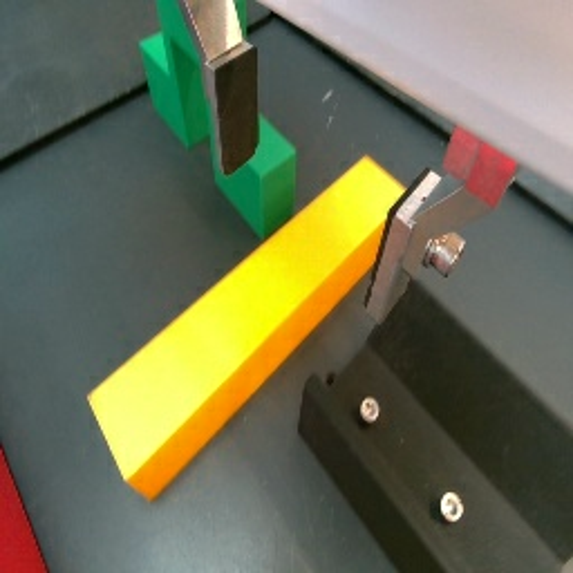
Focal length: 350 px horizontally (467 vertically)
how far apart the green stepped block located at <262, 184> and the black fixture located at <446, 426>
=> 0.150 m
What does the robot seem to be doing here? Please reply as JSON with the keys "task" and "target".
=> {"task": "positioning the gripper to pick up a block", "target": "yellow block"}
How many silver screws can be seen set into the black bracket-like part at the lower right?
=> There are two silver screws set into it.
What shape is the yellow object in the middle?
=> It is a long rectangular block.
